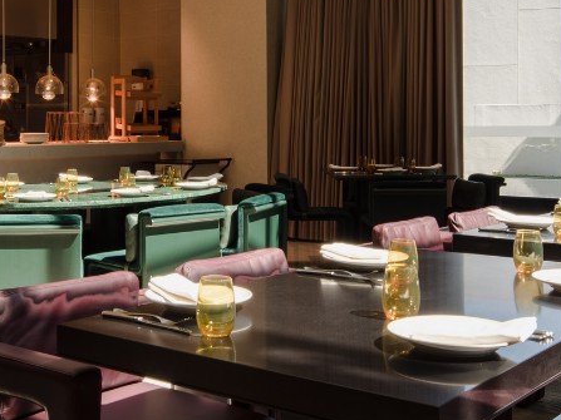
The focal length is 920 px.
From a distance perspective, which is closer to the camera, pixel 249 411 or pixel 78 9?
pixel 249 411

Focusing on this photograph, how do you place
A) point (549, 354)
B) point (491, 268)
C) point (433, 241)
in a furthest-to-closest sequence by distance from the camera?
point (433, 241), point (491, 268), point (549, 354)

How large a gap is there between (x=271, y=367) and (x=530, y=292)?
1035mm

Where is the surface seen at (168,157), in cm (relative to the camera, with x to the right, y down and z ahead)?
(-120, -57, 979)

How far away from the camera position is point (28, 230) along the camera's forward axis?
4747 millimetres

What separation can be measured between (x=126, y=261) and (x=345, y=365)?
344 centimetres

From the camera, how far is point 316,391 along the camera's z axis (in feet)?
5.19

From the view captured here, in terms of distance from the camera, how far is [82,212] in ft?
20.1

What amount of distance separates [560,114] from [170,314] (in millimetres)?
6941

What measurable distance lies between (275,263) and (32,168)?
6.35 meters

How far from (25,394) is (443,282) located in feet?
4.02

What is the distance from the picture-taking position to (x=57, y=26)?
11152mm

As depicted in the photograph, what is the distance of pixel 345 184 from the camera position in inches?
334

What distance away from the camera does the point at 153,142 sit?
9.76m

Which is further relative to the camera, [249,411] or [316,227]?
[316,227]

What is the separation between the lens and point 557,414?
3856mm

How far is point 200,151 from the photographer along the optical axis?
32.4 feet

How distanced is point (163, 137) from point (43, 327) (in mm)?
8573

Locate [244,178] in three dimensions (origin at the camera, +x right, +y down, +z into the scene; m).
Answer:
(-0.39, -0.33, 9.61)

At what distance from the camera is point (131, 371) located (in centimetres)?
191

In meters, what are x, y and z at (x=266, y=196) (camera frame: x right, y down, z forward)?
(-0.09, -0.08, 5.58)

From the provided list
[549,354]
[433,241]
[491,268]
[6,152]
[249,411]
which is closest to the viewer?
[549,354]

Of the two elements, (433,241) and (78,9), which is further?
(78,9)
